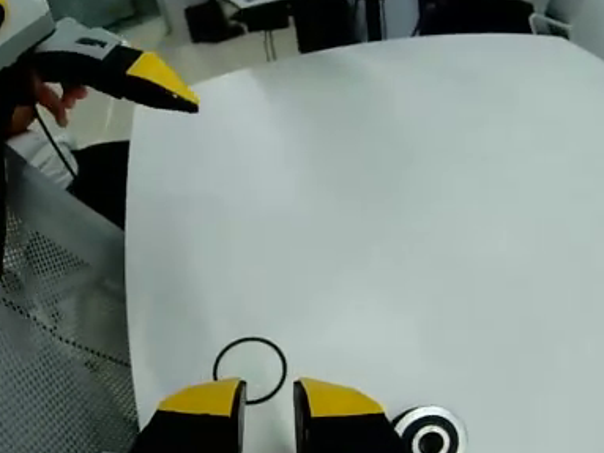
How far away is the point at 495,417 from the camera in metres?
0.145

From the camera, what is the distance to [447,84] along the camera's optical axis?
1.335 feet

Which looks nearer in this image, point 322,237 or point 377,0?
point 322,237

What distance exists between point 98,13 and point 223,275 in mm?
4959

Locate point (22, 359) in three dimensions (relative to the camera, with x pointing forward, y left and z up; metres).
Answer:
(0.167, 0.202, -0.103)

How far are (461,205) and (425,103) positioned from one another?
0.177 meters

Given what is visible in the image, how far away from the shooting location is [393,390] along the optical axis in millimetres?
168

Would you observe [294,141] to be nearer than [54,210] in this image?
No

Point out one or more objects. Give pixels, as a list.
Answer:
- black rubber ring (249,368)

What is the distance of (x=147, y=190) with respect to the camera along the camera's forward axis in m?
0.305

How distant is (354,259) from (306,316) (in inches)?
2.11

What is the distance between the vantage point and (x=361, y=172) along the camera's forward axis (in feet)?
0.959

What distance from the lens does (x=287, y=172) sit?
0.987 ft

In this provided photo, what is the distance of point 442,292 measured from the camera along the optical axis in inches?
8.10

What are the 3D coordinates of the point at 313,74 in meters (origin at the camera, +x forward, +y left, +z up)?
(0.449, -0.019, 0.219)

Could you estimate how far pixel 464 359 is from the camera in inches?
6.83

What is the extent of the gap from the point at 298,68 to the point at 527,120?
0.339 m

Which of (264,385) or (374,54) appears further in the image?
(374,54)
